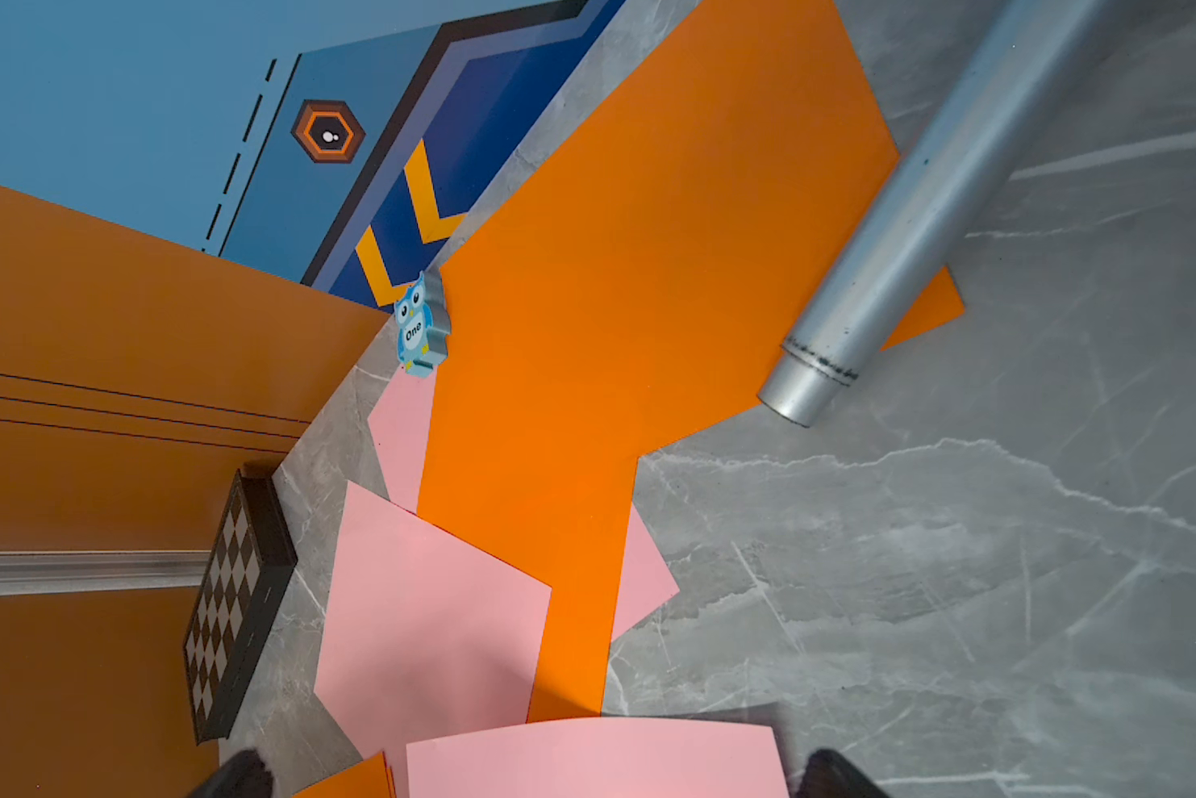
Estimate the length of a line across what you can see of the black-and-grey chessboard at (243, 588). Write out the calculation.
True span: about 33.5 cm
Edges: (197, 741), (274, 490)
Apparent span = sqrt((274 - 197)^2 + (741 - 490)^2) = 263 px
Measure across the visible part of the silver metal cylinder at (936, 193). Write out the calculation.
True span: about 3.0 cm
Edges: (897, 166), (973, 219)
Apparent span = sqrt((973 - 897)^2 + (219 - 166)^2) = 93 px
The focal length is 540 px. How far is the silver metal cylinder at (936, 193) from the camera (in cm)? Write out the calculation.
Depth = focal length * true span / apparent span = 540 * 3.0 / 93 = 17.4 cm
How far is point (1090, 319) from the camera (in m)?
0.176
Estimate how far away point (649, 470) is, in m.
0.293
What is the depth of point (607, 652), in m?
0.302
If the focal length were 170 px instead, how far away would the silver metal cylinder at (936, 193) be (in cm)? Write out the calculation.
Depth = focal length * true span / apparent span = 170 * 3.0 / 93 = 5.5 cm
